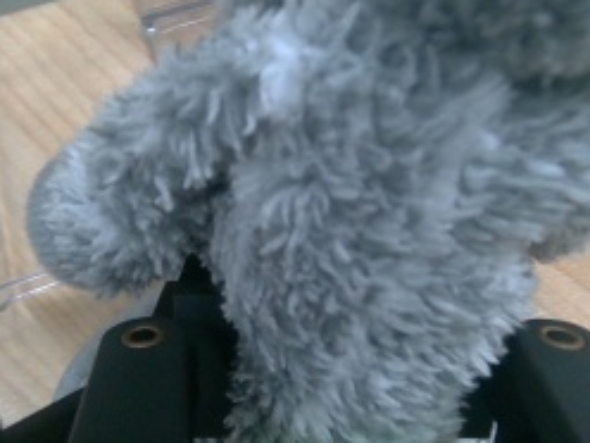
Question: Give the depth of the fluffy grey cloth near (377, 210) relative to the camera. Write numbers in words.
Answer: six centimetres

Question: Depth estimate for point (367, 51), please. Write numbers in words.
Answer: six centimetres

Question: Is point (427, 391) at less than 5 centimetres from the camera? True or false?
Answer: false

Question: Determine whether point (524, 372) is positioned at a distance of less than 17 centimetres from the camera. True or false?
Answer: true

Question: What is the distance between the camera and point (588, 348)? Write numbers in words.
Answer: seven centimetres

